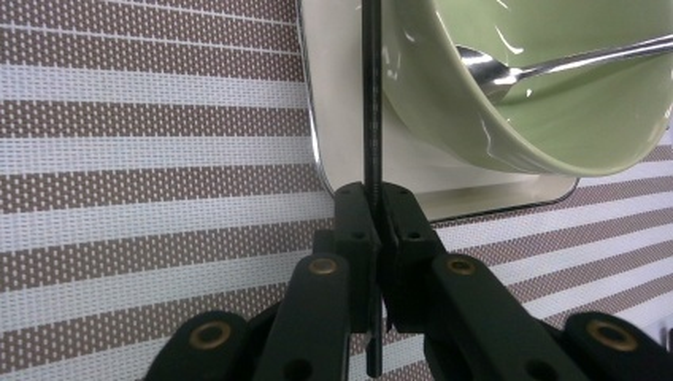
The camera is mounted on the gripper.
Who is nearer to the camera, the single black chopstick at 370,119 or the green bowl at 548,119? single black chopstick
Which is closest to the camera between the striped placemat at 143,159 and the spoon at 515,72? striped placemat
Could you work out the distance between the small white tray at 337,135 and the green bowl at 548,119 in centimeters? No need to be exact. 10
Compared with the small white tray at 337,135, is the point at 430,86 farther from the camera? (yes/no) No
